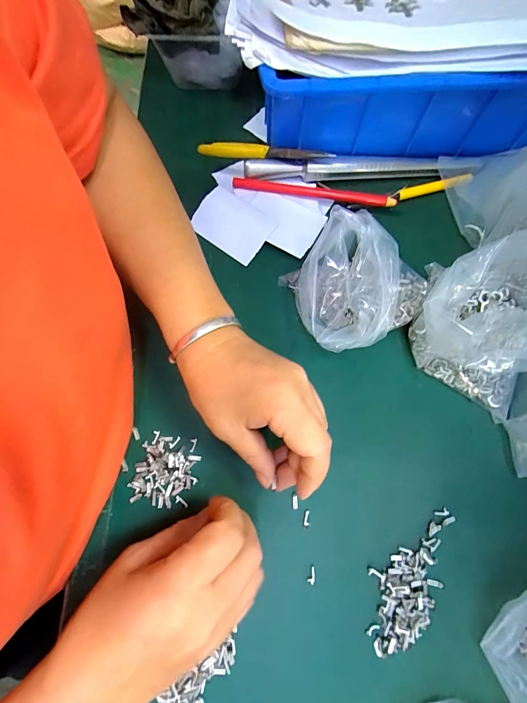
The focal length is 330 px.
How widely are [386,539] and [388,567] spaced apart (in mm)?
18

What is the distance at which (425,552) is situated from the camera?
243 mm

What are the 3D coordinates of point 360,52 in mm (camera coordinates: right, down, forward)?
(79, -244, 267)

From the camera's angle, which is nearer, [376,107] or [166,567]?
[166,567]

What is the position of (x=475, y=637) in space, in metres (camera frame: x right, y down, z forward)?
(0.148, 0.199, 0.228)

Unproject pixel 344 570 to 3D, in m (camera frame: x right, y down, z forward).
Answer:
(0.059, 0.160, 0.240)

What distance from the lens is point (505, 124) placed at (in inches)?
12.07

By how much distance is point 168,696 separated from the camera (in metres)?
0.213

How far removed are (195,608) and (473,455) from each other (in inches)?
9.14

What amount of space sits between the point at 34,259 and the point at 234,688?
0.290 meters

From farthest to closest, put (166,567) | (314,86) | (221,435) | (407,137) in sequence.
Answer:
(407,137), (314,86), (221,435), (166,567)

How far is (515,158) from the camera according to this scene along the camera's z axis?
33.2 centimetres

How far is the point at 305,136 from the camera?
31.6 cm

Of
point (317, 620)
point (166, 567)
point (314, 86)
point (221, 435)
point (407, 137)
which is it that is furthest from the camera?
point (407, 137)

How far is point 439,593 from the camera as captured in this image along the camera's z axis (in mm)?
236

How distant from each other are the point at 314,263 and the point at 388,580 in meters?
0.245

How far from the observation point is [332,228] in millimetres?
273

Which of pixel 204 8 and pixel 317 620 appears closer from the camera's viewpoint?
pixel 317 620

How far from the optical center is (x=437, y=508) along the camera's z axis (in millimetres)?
253

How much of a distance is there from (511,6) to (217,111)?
0.898 feet

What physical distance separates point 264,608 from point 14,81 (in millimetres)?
328

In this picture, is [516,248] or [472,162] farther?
[472,162]

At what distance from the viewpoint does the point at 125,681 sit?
0.517ft
